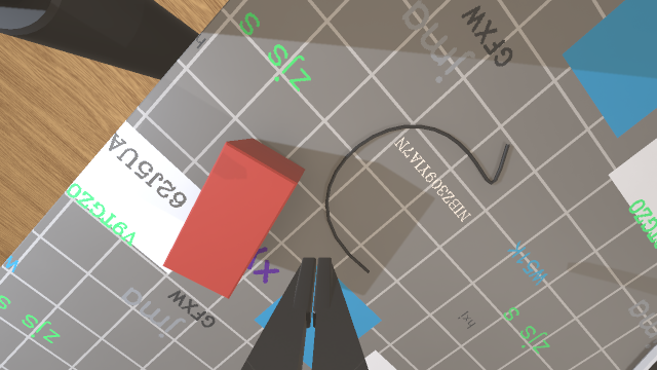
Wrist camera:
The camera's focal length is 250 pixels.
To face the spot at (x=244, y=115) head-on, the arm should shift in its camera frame up.
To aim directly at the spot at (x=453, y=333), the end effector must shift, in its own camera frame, down.
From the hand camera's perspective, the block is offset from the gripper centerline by 10 mm up.
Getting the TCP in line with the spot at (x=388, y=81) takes 56 mm right and 108 mm up.
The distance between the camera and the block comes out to 169 mm.
